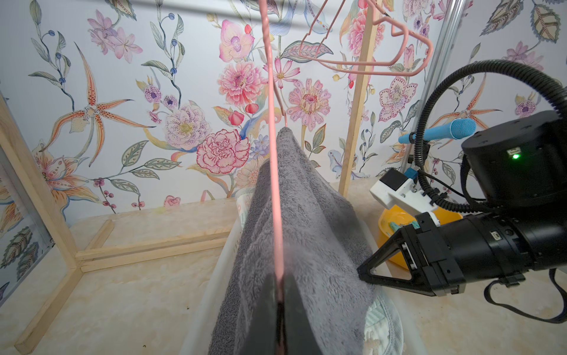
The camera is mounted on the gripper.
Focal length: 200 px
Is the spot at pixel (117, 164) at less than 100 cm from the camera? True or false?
true
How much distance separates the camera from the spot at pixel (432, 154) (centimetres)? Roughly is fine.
Depth: 78 cm.
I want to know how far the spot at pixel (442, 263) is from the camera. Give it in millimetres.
It's about 184 mm away.
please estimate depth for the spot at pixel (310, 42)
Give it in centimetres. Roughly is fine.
It's 56 cm away.
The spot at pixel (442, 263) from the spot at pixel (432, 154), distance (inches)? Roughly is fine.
Best guess: 30 in.
